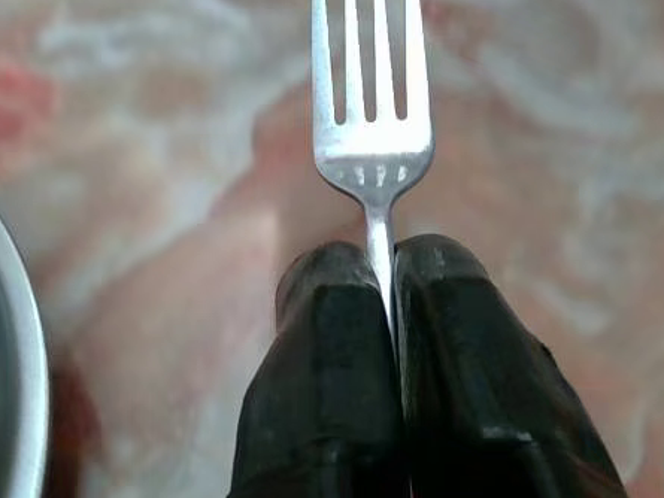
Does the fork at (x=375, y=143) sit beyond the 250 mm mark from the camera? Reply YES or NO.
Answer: NO
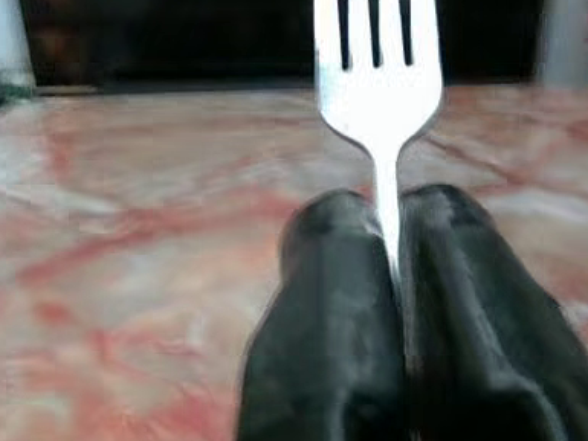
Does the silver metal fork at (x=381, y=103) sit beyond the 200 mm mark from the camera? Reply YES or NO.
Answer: NO
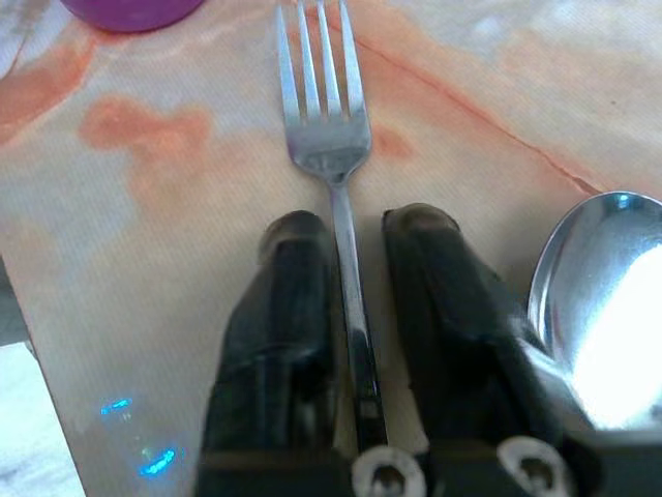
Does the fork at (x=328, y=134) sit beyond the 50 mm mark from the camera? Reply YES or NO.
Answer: YES
